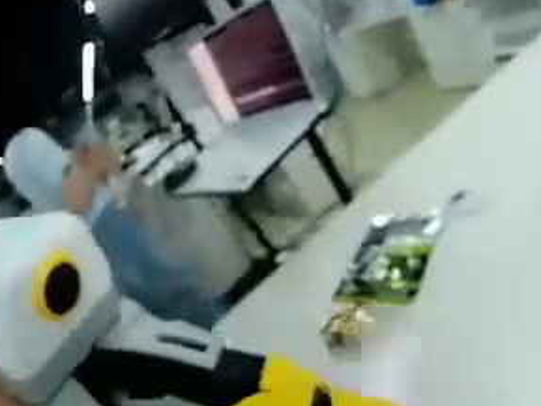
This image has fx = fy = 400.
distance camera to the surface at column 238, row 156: 771mm.
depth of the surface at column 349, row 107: 3777mm.
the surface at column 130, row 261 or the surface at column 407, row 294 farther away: The surface at column 130, row 261.
